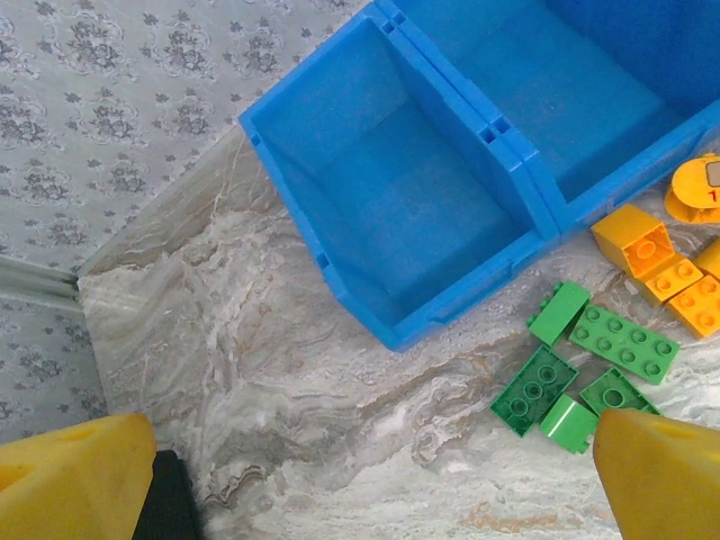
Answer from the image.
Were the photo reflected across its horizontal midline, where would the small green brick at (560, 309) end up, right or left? right
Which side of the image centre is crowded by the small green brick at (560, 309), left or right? right
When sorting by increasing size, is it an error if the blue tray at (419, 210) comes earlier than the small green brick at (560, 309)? yes
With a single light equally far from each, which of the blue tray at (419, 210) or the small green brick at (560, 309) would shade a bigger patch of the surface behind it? the blue tray
